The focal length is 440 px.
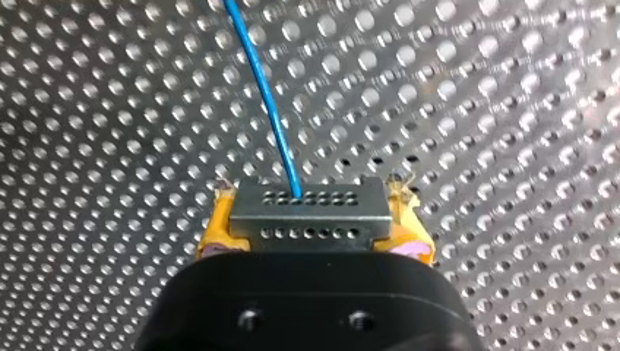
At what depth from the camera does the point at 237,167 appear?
283mm

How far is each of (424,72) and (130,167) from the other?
20.4 centimetres

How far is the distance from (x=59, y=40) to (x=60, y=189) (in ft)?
0.365

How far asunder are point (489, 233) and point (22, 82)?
0.319 meters

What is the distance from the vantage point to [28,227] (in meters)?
0.356

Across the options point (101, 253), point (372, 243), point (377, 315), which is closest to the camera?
point (377, 315)

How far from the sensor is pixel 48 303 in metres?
0.388

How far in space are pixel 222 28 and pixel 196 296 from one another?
0.203 metres

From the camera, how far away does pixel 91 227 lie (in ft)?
1.113

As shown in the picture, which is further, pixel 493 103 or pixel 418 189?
pixel 418 189

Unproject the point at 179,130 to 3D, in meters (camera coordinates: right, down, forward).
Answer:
(-0.083, -0.032, 0.283)

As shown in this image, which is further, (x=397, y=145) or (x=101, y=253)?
(x=101, y=253)

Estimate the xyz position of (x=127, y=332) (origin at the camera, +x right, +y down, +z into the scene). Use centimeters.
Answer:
(-15.5, 13.1, 37.8)

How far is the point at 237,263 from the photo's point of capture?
8.5cm

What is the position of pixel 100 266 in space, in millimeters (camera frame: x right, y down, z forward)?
(-167, 69, 352)

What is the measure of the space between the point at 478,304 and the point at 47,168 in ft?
1.038

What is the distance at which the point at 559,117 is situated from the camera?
0.737 ft

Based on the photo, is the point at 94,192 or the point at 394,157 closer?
the point at 394,157

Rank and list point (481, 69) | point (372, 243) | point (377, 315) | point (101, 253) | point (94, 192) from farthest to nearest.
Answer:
point (101, 253) > point (94, 192) > point (481, 69) > point (372, 243) > point (377, 315)

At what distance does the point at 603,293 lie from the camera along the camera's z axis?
0.258 m

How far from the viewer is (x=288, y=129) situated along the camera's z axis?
0.263 metres

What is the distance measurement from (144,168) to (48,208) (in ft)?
0.319

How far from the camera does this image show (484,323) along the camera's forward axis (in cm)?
28.6
